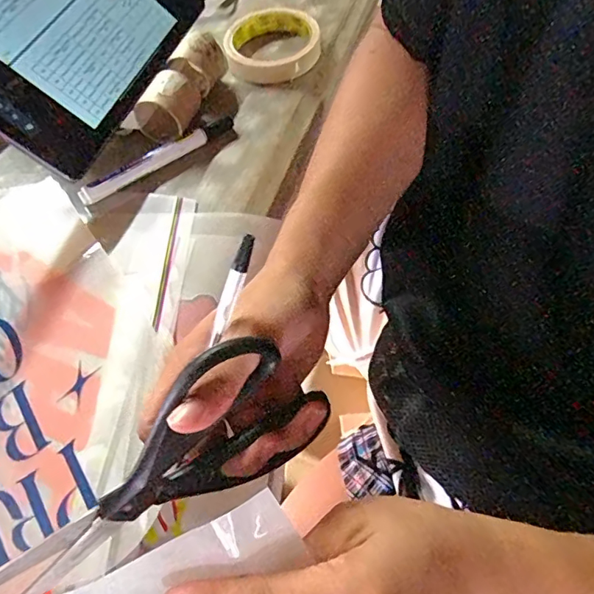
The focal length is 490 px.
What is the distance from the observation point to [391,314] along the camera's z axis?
18.25 inches

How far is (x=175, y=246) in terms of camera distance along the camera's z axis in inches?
14.41

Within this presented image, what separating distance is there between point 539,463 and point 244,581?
27.2 cm

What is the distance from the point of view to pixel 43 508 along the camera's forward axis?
27.2 cm

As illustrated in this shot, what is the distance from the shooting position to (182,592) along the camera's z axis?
7.64 inches

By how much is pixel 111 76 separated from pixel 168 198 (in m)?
0.113

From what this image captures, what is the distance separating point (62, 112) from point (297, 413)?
0.288 m

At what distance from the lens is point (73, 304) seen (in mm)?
340

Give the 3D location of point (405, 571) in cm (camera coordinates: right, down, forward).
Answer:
(4.2, 10.6, 19.3)

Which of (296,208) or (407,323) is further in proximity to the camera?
(407,323)

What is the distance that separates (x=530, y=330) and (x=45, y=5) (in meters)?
0.467

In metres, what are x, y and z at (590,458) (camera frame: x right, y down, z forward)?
(0.207, 0.114, 0.356)

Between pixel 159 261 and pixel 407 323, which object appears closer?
pixel 159 261

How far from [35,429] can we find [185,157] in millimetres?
243

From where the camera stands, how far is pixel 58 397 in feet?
1.009

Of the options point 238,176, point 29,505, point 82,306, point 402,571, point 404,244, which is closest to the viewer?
point 402,571

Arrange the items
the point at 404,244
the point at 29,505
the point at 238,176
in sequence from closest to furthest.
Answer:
the point at 29,505 < the point at 238,176 < the point at 404,244

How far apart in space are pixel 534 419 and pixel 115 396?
313mm

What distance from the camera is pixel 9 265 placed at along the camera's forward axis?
359mm

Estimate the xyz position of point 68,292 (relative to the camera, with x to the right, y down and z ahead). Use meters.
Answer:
(-0.163, -0.003, 0.345)

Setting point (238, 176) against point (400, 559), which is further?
point (238, 176)

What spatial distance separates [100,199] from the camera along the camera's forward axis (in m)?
0.391

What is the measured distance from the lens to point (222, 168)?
408 mm
